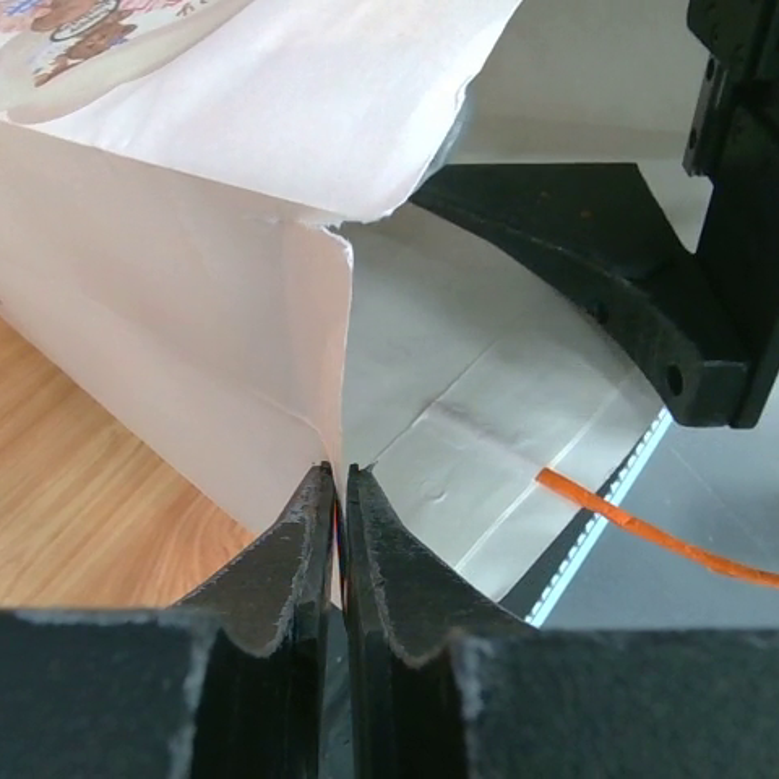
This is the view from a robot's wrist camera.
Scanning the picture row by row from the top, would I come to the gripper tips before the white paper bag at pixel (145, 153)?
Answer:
no
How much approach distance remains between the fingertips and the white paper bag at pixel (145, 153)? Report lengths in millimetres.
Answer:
about 43 millimetres
